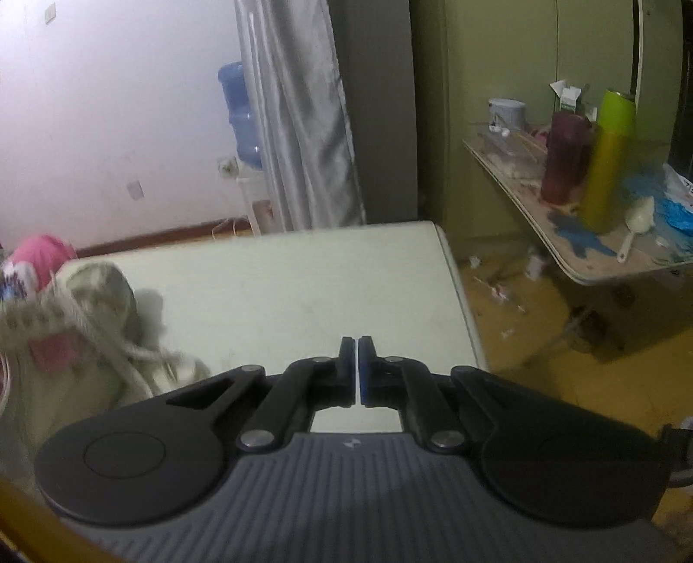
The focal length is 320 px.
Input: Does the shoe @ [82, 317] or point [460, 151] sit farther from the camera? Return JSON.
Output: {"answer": "point [460, 151]"}
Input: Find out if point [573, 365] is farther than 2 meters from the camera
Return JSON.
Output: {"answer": false}
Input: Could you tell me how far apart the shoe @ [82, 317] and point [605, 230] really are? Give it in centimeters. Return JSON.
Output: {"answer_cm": 67.9}
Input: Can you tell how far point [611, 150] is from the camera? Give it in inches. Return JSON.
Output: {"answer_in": 13.5}
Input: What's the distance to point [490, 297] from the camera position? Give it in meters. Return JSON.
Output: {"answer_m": 1.008}
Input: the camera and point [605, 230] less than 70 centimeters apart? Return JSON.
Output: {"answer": true}
